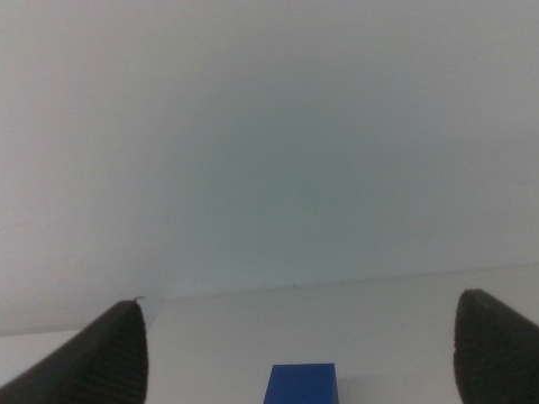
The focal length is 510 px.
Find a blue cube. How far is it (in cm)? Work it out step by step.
Pixel: (302, 385)
Opposite edges: (267, 383), (336, 383)
Span in pixels = 336 - 267 = 69 px
True span ~ 5.2 cm
Distance from the camera = focal length * true span / span in pixels = 510 * 5.2 / 69 = 38.4 cm
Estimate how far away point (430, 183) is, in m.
0.613
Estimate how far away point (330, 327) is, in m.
0.560
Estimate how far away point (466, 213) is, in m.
0.624
